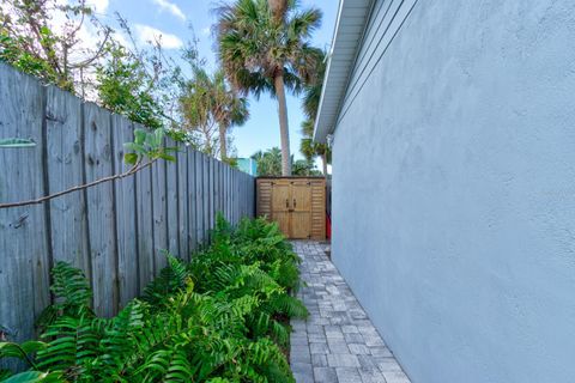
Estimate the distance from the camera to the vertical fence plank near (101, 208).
8.6 feet.
